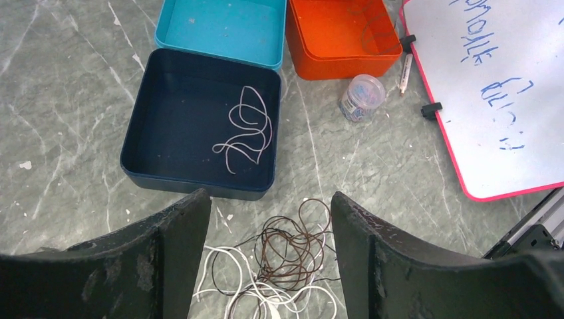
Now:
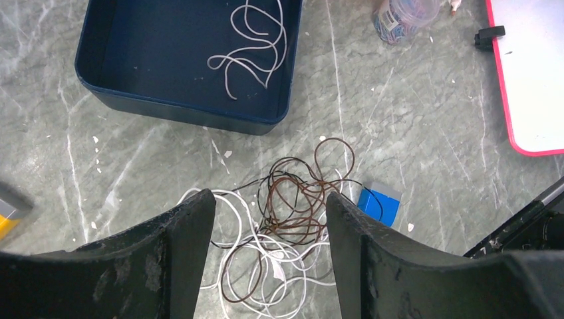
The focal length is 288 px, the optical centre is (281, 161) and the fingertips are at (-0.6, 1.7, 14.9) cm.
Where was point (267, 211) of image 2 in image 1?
[262, 262]
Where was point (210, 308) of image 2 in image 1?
out of view
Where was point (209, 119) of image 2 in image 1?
[214, 190]
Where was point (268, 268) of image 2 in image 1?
[266, 313]
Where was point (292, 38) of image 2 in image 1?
[275, 125]
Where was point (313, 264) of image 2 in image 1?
[305, 307]
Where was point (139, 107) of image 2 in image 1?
[161, 185]
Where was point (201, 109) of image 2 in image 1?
[208, 183]
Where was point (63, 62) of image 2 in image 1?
[107, 155]
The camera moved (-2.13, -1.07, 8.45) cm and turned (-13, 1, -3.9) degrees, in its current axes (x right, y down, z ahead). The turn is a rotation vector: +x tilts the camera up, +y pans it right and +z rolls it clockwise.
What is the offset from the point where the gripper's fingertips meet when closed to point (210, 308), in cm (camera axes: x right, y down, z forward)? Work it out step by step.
Same point in image 1: out of view, so can't triangulate
Depth by eye ≈ 28.9 cm
Right of the camera ≈ -7.2 cm
Down from the camera ≈ 14.9 cm
Offset = (right, down, depth) - fingertips = (-7.2, 14.9, 28.9) - (-0.6, 1.7, 14.9) = (-6.6, 13.2, 14.0) cm
Between the fingers? no
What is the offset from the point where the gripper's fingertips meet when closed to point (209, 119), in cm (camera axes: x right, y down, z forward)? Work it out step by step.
Same point in image 1: (214, 190)
Lens distortion: small
Corrected for the turn = (214, 190) rotated by (13, -1, 3.9) degrees = (209, 120)
Disparity in y = 120 - 119 = 1 px, too small to triangulate
Depth by eye ≈ 27.5 cm
Right of the camera = (x - centre x) * depth / focal length = (209 - 281) * 27.5 / 288 = -6.9 cm
Down from the camera = (y - centre y) * depth / focal length = (119 - 161) * 27.5 / 288 = -4.0 cm
Offset = (right, down, depth) - fingertips = (-6.9, -4.0, 27.5) - (-0.6, 1.7, 14.9) = (-6.3, -5.7, 12.6) cm
Between the fingers? no
